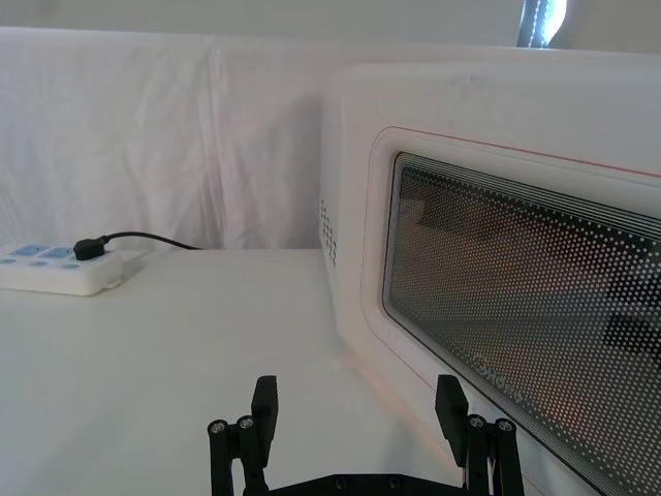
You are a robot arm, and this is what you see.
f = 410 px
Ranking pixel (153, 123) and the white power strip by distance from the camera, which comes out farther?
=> pixel (153, 123)
